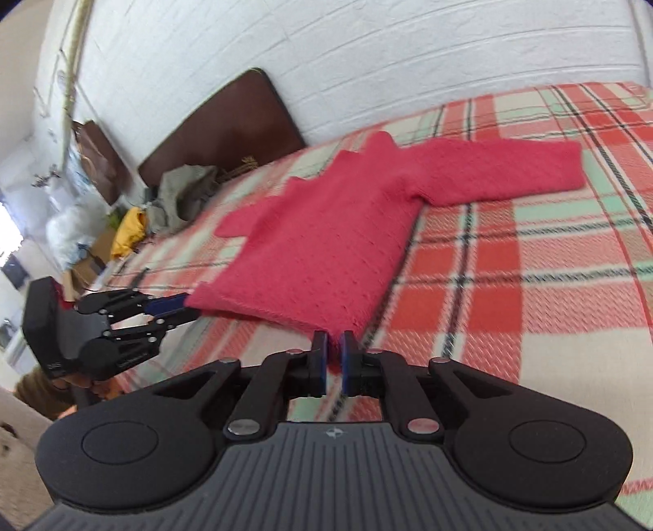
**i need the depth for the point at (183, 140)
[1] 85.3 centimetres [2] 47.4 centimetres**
[1] 85.3 centimetres

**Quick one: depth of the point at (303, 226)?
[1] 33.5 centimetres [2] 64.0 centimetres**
[1] 33.5 centimetres

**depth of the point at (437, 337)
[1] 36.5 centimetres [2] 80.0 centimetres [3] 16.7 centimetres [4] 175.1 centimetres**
[3] 16.7 centimetres

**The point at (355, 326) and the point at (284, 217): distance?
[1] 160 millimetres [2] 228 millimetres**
[2] 228 millimetres

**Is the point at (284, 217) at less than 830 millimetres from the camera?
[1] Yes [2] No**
[1] Yes

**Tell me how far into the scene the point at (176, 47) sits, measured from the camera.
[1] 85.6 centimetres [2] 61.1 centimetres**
[2] 61.1 centimetres

